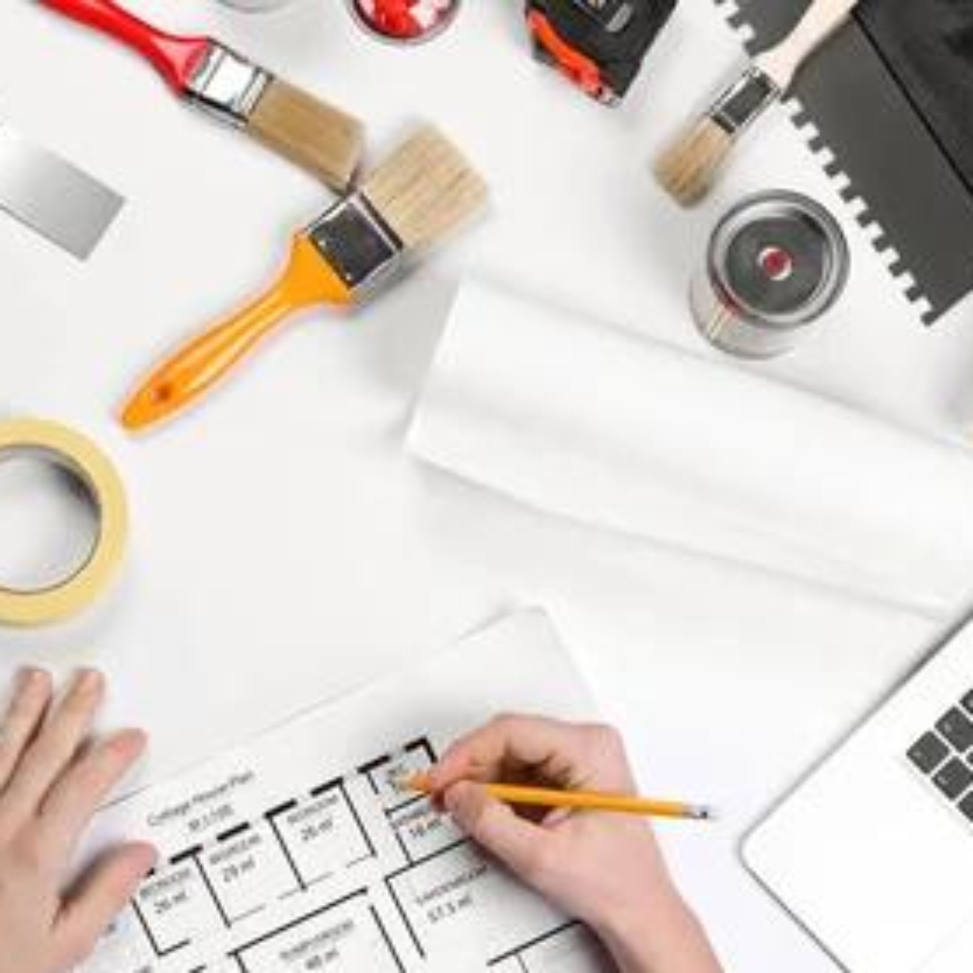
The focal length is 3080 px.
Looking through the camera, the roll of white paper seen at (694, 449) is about 5.1 feet away.
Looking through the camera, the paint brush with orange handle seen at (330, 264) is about 5.1 feet away.
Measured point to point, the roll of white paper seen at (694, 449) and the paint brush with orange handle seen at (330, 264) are 0.7 feet apart.
